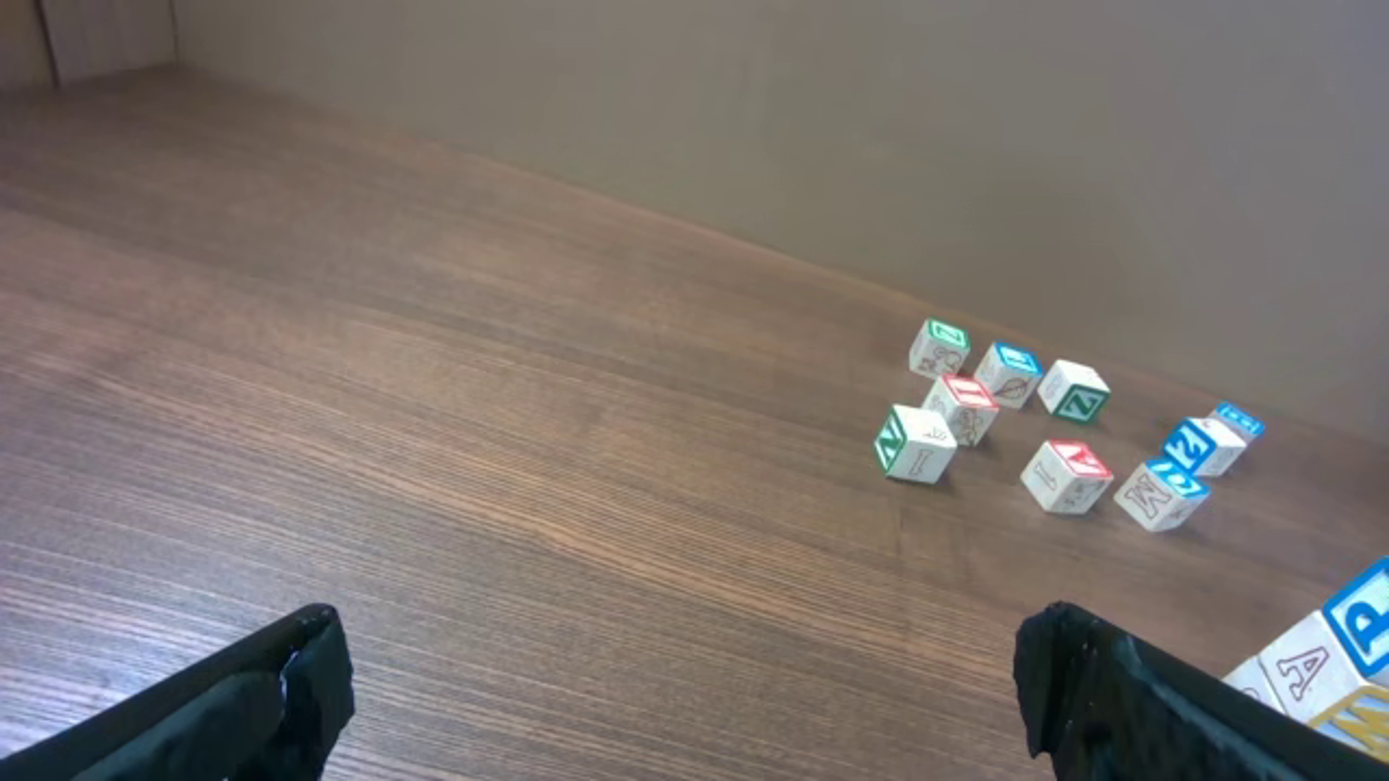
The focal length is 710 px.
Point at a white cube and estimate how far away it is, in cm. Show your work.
Location: (1068, 476)
Opposite edges: (1040, 451), (1093, 505)
Apparent size = √((1093 - 1040)² + (505 - 451)²) = 76 px
Actual size ≈ 4.2 cm
Distance = focal length × actual size / apparent size = 710 × 4.2 / 76 = 39.2 cm
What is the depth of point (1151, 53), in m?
0.486
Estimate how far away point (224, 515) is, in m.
0.257
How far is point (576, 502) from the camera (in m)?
0.310
